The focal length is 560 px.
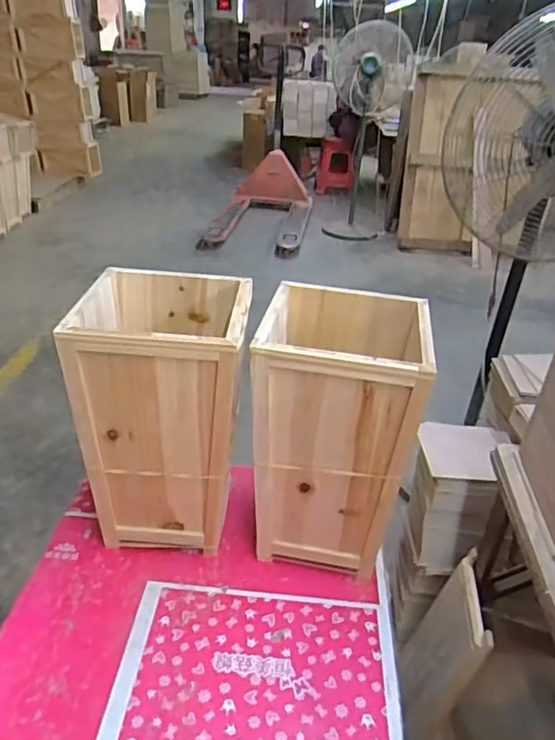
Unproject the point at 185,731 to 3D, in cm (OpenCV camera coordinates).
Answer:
(-12.5, 49.1, 76.4)

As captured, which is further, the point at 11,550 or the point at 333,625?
the point at 11,550

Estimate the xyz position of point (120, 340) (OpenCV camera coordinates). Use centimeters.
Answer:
(-22.1, -4.1, 79.2)

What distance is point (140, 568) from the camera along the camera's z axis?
3.238 ft

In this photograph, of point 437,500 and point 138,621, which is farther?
point 437,500

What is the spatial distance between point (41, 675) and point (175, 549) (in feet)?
0.94

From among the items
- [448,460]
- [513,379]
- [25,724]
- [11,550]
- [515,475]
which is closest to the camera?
[25,724]

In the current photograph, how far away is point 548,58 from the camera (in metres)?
1.12

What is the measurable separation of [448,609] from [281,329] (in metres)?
0.60

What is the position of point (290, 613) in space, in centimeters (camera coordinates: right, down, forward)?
(2.2, 40.4, 93.1)

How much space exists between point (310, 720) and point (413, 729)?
0.40 metres

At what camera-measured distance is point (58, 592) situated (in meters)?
0.93

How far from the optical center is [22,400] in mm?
2022

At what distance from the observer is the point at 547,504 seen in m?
0.77

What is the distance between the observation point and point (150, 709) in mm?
784

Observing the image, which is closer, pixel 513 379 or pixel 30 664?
pixel 30 664

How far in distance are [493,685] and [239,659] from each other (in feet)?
2.82

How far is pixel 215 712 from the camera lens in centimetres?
78.3

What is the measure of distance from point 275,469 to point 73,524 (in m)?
0.44

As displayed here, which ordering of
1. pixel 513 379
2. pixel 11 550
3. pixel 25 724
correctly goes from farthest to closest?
1. pixel 11 550
2. pixel 513 379
3. pixel 25 724

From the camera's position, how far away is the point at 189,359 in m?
0.80

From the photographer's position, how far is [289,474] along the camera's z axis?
903mm

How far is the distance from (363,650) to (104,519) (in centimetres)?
48.2
